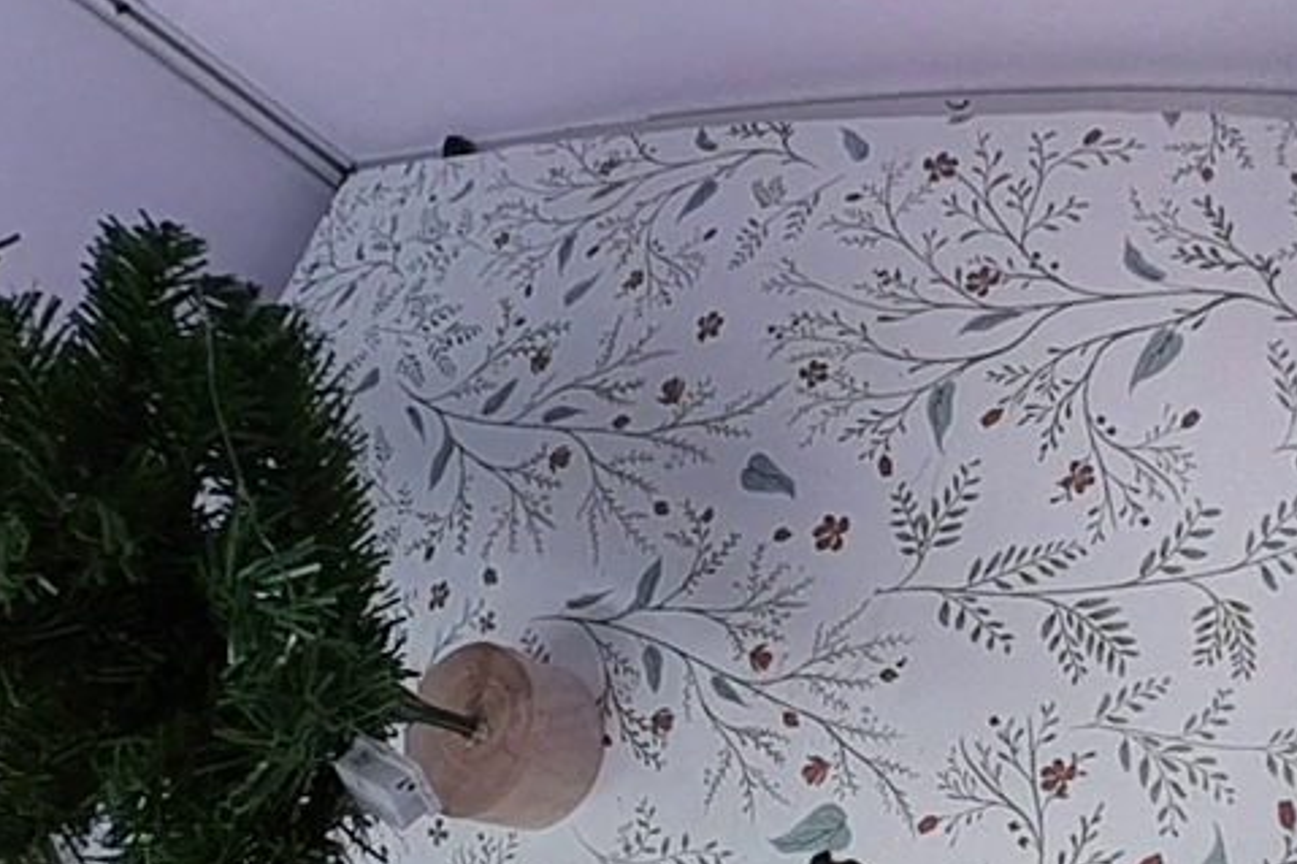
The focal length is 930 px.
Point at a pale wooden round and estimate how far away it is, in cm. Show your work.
Position in the image: (532, 765)
Opposite edges: (485, 821), (528, 656)
Size in pixels = √((528 - 485)² + (821 - 656)²) = 171 px
True size ≈ 7.5 cm
Depth = focal length · true size / size in pixels = 930 · 7.5 / 171 = 40.8 cm
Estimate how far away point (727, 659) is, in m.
0.386
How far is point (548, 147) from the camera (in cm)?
65.0
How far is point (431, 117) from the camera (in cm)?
75.0
